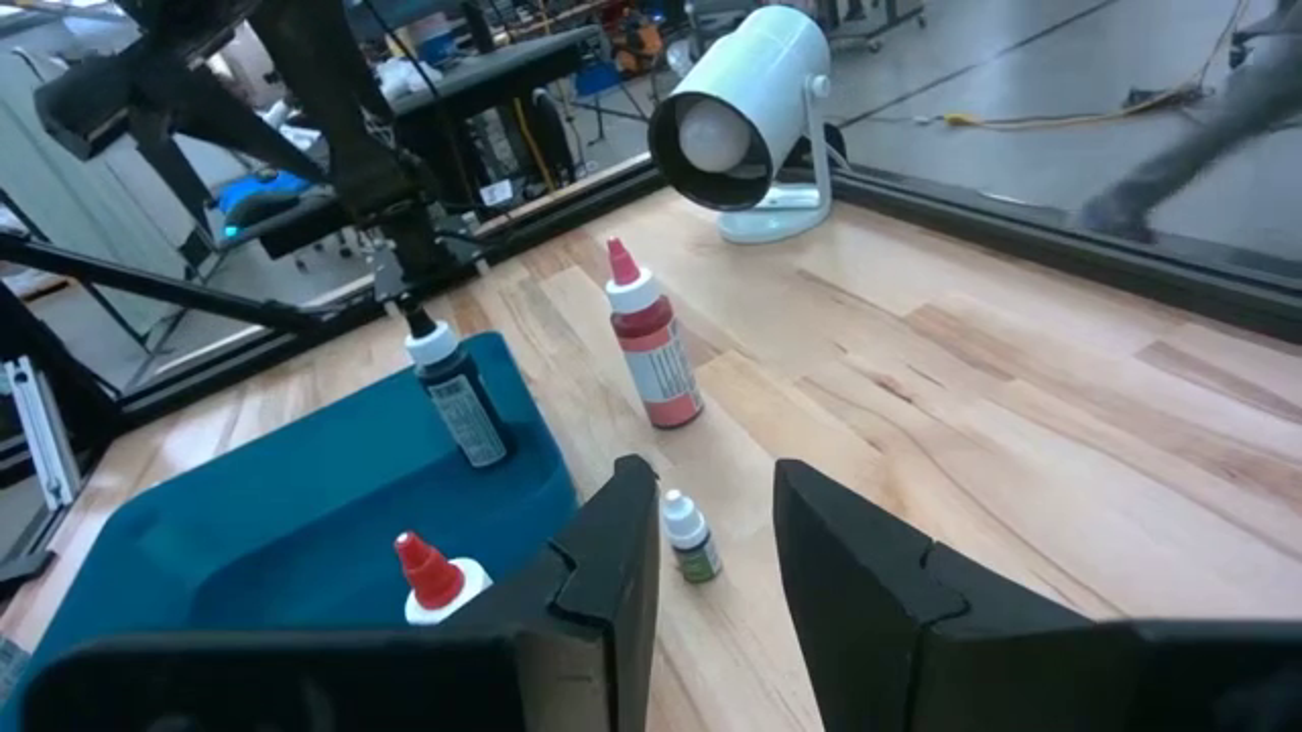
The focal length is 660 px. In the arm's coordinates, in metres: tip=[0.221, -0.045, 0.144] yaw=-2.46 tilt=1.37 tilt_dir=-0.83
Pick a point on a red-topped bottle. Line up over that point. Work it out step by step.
Red-topped bottle: pixel (643, 322)
Where the gripper would land: below the picture
Gap right in the picture ≈ -0.043 m
Gap up in the picture ≈ 0.236 m
Picture right, in the arm's axes = (cos(yaw), sin(yaw)) = (cos(-2.46), sin(-2.46)) = (-0.777, -0.630)
Picture up, in the arm's axes = (-sin(yaw), cos(yaw)) = (0.630, -0.777)
Move = gap right × picture right + gap up × picture up = -0.043 × (-0.777, -0.630) + 0.236 × (0.630, -0.777) = (0.182, -0.156) m
Goal = tip + move = (0.221, -0.045) + (0.182, -0.156) = (0.403, -0.201) m
Length of the move = √(0.182² + (-0.156)²) = 0.240 m
Lined up before moving (within 0.02 m)? 0.240 ≥ 0.02, so no
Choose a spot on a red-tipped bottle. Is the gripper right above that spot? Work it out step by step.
Red-tipped bottle: pixel (444, 580)
Where the gripper would land: below the picture
Gap right in the picture ≈ -0.096 m
Gap up in the picture ≈ 0.053 m
Picture right, in the arm's axes = (cos(yaw), sin(yaw)) = (cos(-2.46), sin(-2.46)) = (-0.777, -0.630)
Picture up, in the arm's axes = (-sin(yaw), cos(yaw)) = (0.630, -0.777)
Move = gap right × picture right + gap up × picture up = -0.096 × (-0.777, -0.630) + 0.053 × (0.630, -0.777) = (0.108, 0.019) m
Goal = tip + move = (0.221, -0.045) + (0.108, 0.019) = (0.329, -0.026) m
Length of the move = √(0.108² + 0.019²) = 0.110 m
Lined up (within 0.02 m)? 0.110 ≥ 0.02, so no
